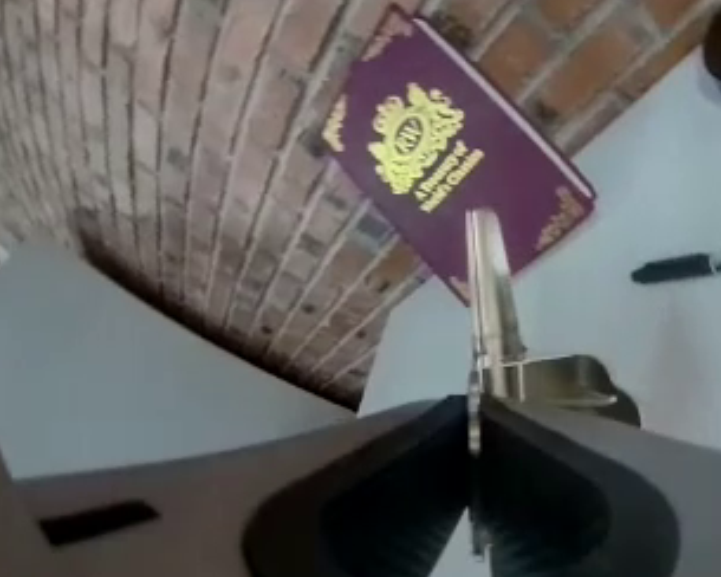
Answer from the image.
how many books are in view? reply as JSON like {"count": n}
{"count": 1}
Roughly how far is the spot at (377,60) from the point near (483,284) in the actual scene (cm)? Answer in JSON.
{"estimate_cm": 22.2}
Would the point near (483,284) be farther from the viewpoint than the spot at (386,360)? Answer in JSON.
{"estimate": false}
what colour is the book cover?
dark purple / maroon
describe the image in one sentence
A wrist or gripper camera view, with dark gripper fingers at the bottom, of a book with gold decoration on a pale surface by a brick-patterned area, with a metal object between the fingers and a dark pen-like item at the right.
